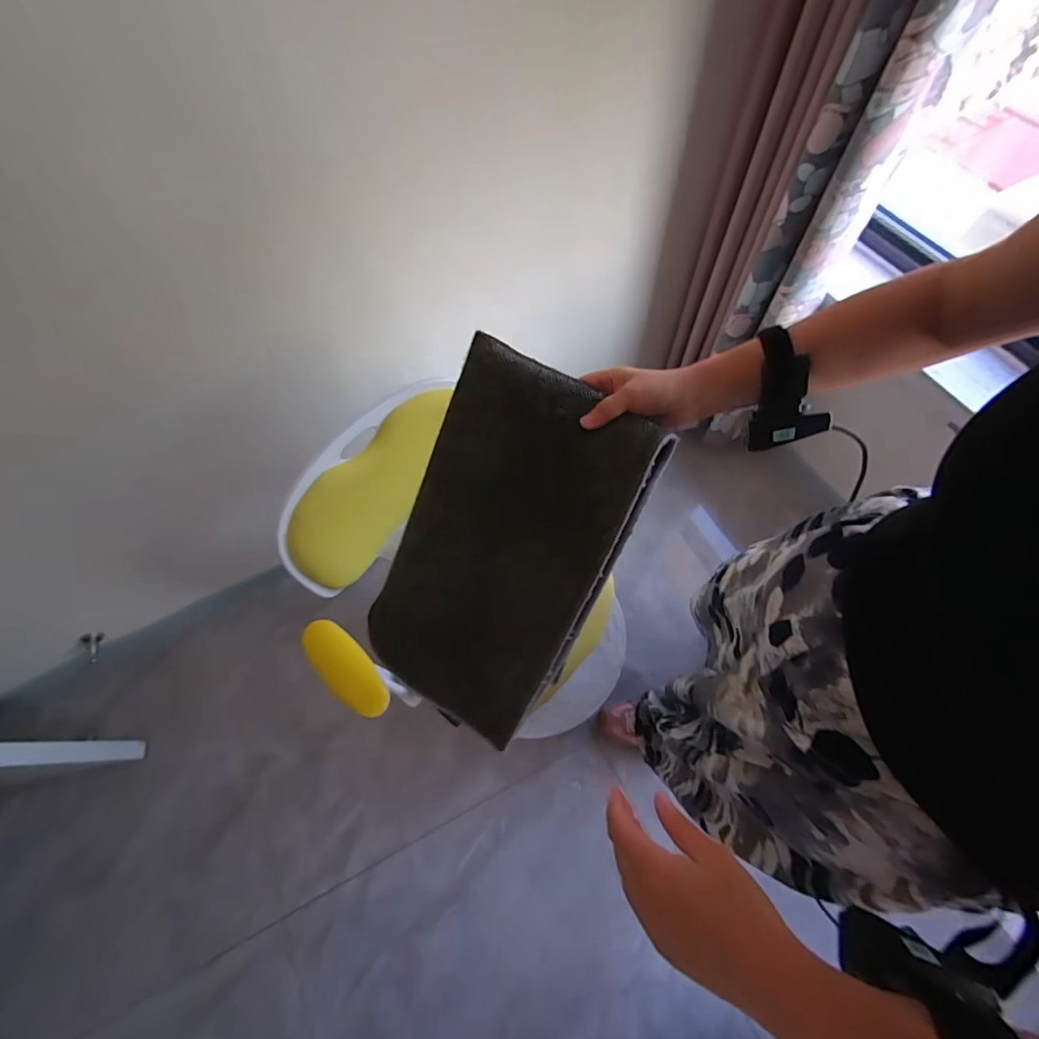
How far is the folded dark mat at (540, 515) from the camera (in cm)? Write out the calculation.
Edges: (581, 380), (421, 696)
True size: about 36.8 cm
Size in the image = sqrt((581 - 421)^2 + (696 - 380)^2) = 354 px
Focal length: about 460 px
Depth = focal length * true size / size in the image = 460 * 36.8 / 354 = 47.8 cm
